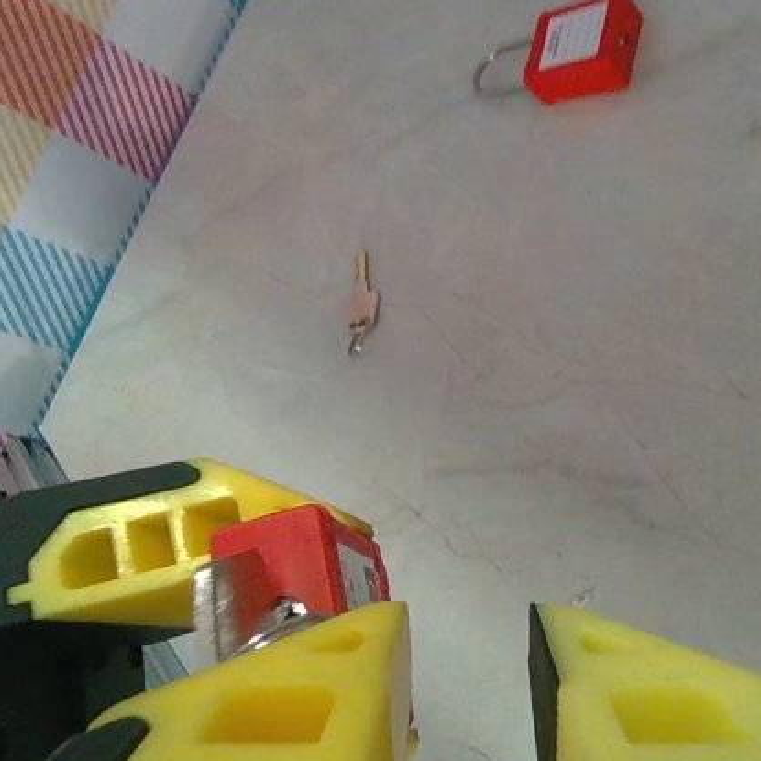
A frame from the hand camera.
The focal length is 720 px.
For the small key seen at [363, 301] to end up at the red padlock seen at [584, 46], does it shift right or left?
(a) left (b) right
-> b
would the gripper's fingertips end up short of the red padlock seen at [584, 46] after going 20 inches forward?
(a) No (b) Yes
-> a
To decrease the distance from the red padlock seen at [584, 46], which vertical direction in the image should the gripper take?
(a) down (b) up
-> b
